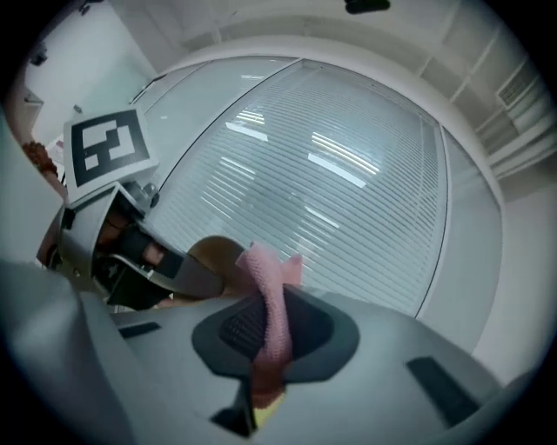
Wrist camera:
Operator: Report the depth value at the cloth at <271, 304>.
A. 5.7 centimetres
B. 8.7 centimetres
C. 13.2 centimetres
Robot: B
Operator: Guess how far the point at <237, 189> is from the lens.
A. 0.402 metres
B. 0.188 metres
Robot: A
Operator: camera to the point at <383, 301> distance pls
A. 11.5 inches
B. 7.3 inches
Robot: A
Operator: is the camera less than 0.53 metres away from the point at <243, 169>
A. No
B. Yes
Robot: B
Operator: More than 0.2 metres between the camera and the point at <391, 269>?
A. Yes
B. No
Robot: A
